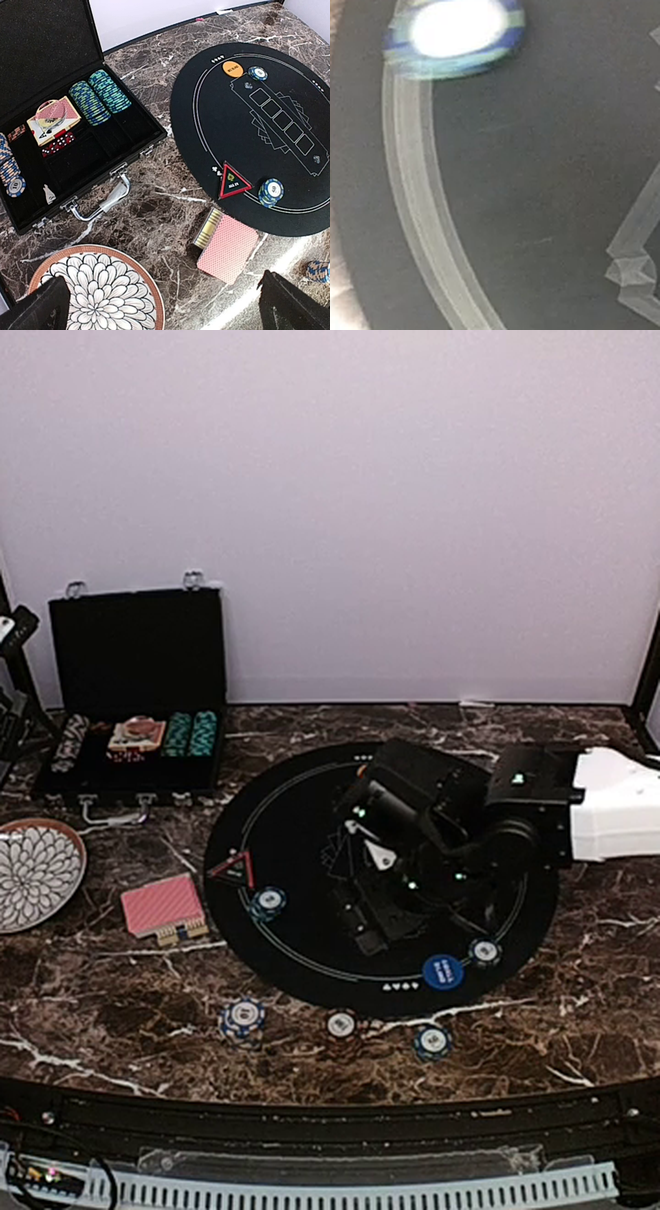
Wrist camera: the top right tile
what is distance of point (516, 54) to the camera
In centimetres, please. Format: JSON Answer: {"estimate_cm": 24.8}
Checking: how far is point (516, 54) from point (639, 317)? In centimetres, please. Format: JSON Answer: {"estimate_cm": 12.4}
Tell me the distance from the camera to point (615, 312). In centimetres, please. Format: JSON Answer: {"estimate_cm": 21.8}
Tell me how far into the scene point (639, 317) sits, measured from the camera. In centimetres, please. Format: JSON Answer: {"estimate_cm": 21.6}
How far off is point (375, 285) from point (451, 322)? In centimetres, please. Format: JSON Answer: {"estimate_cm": 3.7}
How far away does point (375, 285) sit from the point where this was shot? In centimetres, please. Format: JSON Answer: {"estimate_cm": 23.7}
Say whether point (466, 65) is located less than 50 cm from the camera that shot this. Format: JSON Answer: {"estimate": true}
Are the camera and point (518, 50) separated by more than 12 cm? Format: JSON Answer: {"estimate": true}
